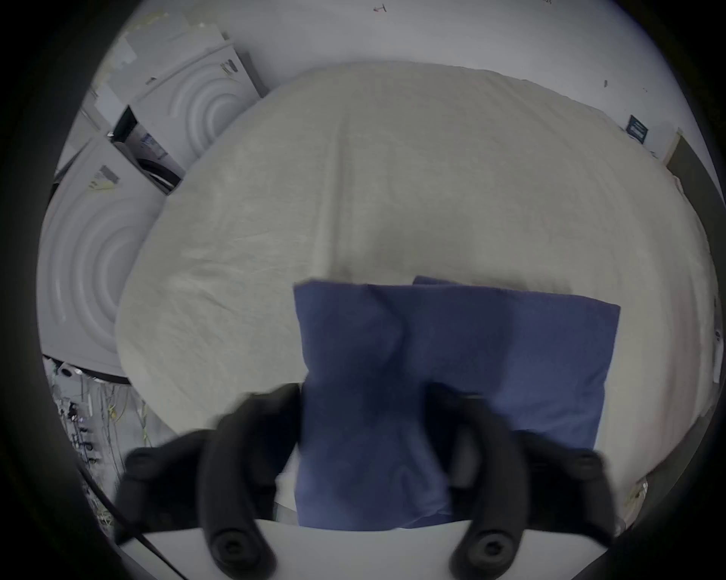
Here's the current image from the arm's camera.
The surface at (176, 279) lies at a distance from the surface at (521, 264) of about 19.3 inches.
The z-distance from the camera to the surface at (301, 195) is 10.5 inches.
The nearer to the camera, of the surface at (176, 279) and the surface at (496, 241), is the surface at (496, 241).
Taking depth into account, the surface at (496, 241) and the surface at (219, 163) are 23.5 inches apart.
